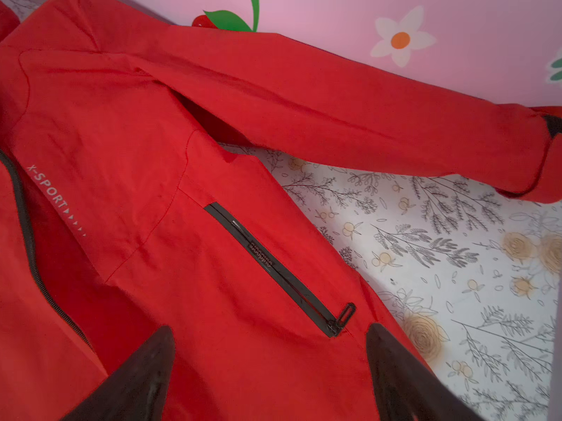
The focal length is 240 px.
Operator: how about the spot at pixel 498,336, is it farther than 10 centimetres from the camera
Robot: Yes
Operator: how about the spot at pixel 165,311, is it farther than 45 centimetres from the camera
Robot: No
Operator: how about the spot at pixel 14,202, is it farther than 11 centimetres from the camera
Robot: Yes
Operator: how about the spot at pixel 544,98, is it farther than 17 centimetres from the camera
Robot: Yes
Operator: how about the spot at pixel 139,49, is it farther than 50 centimetres from the camera
Robot: No
Operator: how about the spot at pixel 544,215, is it farther than 60 centimetres from the camera
Robot: No
Operator: For this image, is the spot at pixel 310,346 less than 10 centimetres away from the camera?
Robot: No
Operator: Distance from the spot at pixel 14,202 to the spot at pixel 165,311 in cm?
Robot: 18.9 centimetres
